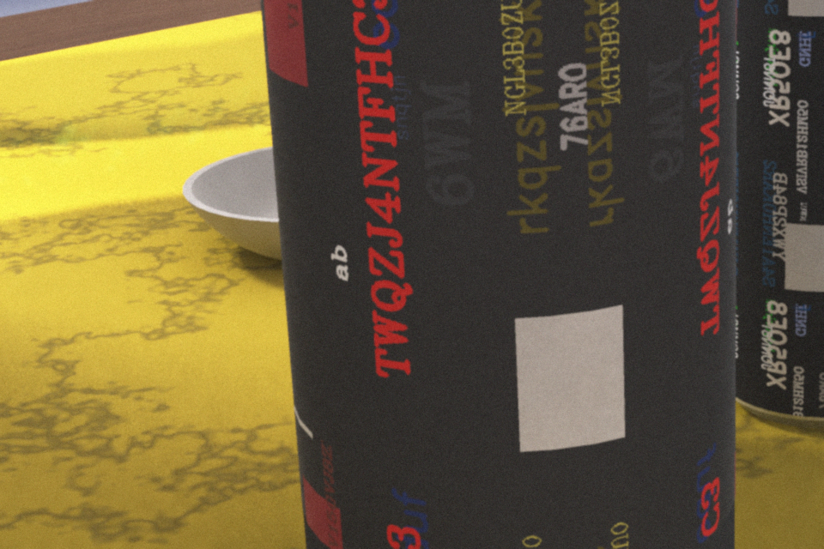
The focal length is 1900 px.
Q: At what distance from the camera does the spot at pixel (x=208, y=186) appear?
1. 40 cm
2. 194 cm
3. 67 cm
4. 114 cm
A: 3
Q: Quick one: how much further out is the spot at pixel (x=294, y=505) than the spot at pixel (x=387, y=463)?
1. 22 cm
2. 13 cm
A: 2
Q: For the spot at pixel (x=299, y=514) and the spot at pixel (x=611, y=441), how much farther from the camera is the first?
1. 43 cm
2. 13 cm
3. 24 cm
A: 2
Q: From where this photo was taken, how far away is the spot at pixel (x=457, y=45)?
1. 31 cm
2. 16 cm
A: 1
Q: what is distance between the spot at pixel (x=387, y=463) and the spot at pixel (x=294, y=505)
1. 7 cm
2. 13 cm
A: 2
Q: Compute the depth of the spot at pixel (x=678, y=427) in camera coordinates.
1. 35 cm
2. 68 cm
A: 1
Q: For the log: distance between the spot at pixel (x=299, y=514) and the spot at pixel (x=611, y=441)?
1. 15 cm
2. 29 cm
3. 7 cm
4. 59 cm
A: 1
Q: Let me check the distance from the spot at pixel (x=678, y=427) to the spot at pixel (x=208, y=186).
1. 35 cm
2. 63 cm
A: 1
